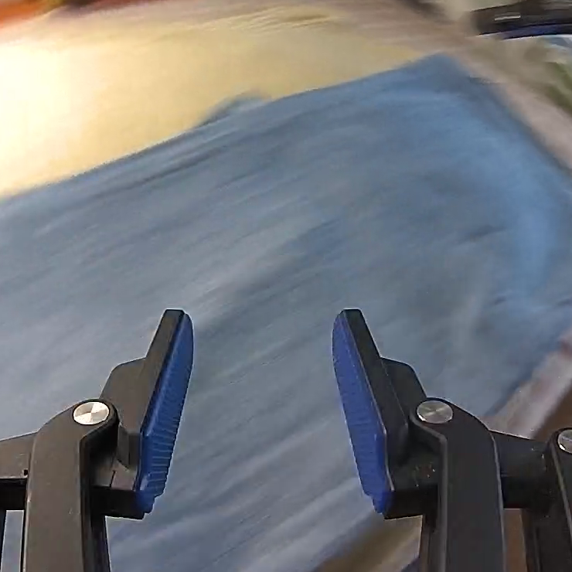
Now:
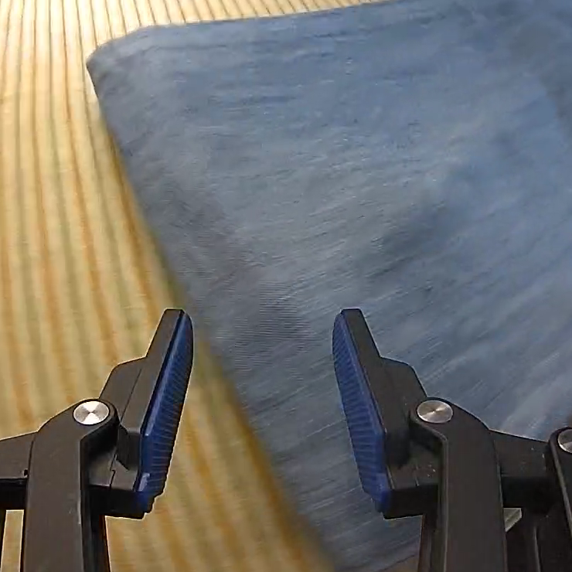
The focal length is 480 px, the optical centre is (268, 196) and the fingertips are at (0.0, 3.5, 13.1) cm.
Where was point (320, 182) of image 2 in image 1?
[50, 365]
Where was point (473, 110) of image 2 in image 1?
[237, 254]
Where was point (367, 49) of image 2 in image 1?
[127, 207]
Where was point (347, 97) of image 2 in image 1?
[99, 263]
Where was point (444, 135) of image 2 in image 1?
[198, 291]
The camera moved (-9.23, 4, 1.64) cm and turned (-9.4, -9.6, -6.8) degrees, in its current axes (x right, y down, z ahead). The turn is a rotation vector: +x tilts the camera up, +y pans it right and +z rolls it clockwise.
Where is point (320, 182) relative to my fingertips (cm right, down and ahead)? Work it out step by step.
Same point in image 1: (50, 365)
Lens distortion: too large to triangulate
Depth by eye ≈ 19.9 cm
Right of the camera = (x − centre x) × depth ÷ focal length = (320 − 268) × 19.9 ÷ 480 = 2.2 cm
Down from the camera = (y − centre y) × depth ÷ focal length = (182 − 196) × 19.9 ÷ 480 = -0.6 cm
Offset = (right, down, depth) − fingertips = (2.2, -0.6, 19.9) − (0.0, 3.5, 13.1) = (2.2, -4.1, 6.8) cm
Would the fingertips close on that exact spot? no
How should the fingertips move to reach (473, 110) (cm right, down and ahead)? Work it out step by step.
Same point in image 1: (237, 254)
Lens distortion: too large to triangulate
Depth by eye ≈ 24.4 cm
Right of the camera ≈ 11.3 cm
Down from the camera ≈ -4.7 cm
Offset = (right, down, depth) − fingertips = (11.3, -4.7, 24.4) − (0.0, 3.5, 13.1) = (11.3, -8.2, 11.3) cm
Would the fingertips close on that exact spot? no
